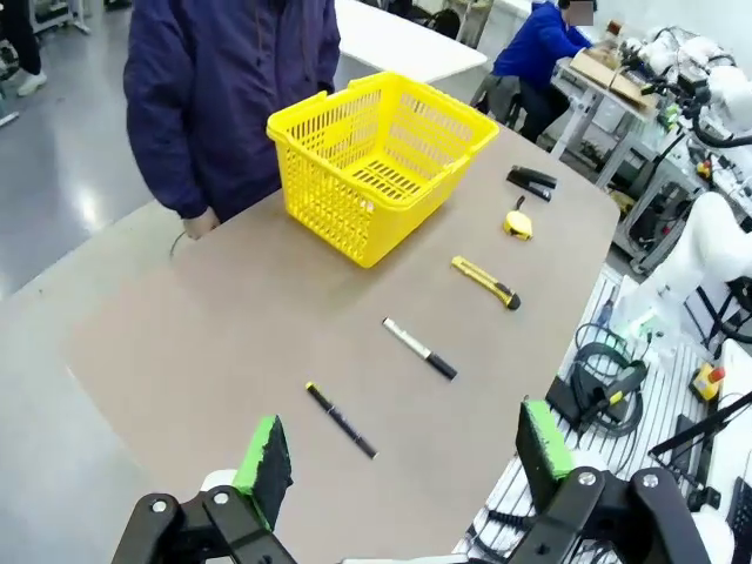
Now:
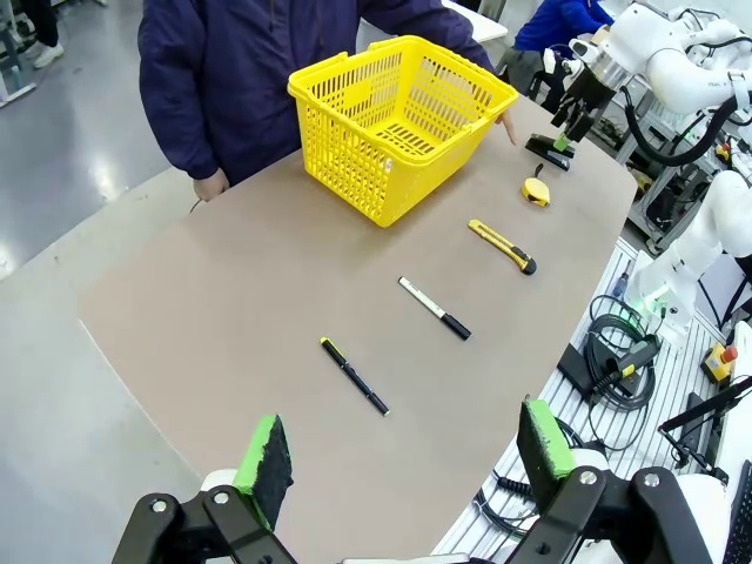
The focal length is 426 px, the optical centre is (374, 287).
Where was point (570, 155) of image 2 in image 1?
[552, 186]
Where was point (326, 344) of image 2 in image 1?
[311, 390]
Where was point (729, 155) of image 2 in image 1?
[710, 172]
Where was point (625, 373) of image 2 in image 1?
[613, 400]
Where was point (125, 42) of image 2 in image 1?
[107, 72]
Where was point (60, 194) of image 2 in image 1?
[44, 227]
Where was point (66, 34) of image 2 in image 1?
[49, 62]
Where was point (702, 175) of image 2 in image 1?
[683, 193]
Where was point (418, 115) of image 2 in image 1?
[399, 152]
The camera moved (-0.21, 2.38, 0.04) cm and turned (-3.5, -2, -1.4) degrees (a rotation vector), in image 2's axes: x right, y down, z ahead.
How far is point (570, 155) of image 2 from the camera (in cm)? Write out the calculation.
In image 1: (552, 186)
Lens distortion: too large to triangulate
Depth ≈ 90.7 cm
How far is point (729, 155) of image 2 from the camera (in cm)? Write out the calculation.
In image 1: (710, 172)
Lens distortion: too large to triangulate
Depth ≈ 158.8 cm
